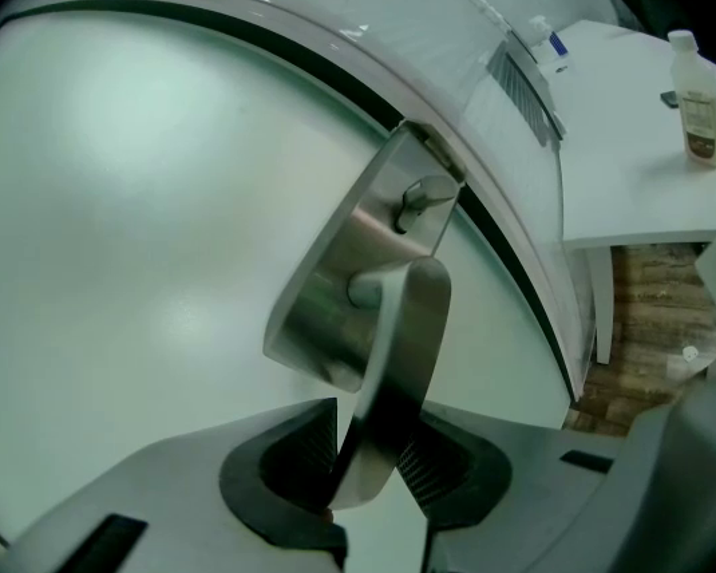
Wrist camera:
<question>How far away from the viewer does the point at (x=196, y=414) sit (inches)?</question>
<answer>3.7in</answer>
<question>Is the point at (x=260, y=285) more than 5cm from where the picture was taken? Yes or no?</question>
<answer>yes</answer>
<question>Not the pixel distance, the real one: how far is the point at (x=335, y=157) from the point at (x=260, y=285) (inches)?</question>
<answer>4.0in</answer>
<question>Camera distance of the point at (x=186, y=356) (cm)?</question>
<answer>9.5cm</answer>
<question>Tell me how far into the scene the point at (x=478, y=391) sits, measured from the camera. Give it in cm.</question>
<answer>19.7cm</answer>
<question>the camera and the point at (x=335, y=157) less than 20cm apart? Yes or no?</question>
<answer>yes</answer>
